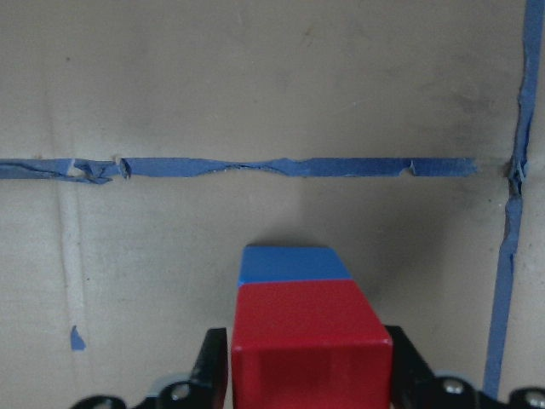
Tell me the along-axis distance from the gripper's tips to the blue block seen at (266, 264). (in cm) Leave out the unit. 2.9
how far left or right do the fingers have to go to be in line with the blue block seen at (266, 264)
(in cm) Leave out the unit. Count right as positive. -1.6
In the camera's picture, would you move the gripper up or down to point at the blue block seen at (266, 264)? up
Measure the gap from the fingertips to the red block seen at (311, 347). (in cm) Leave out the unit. 3.7
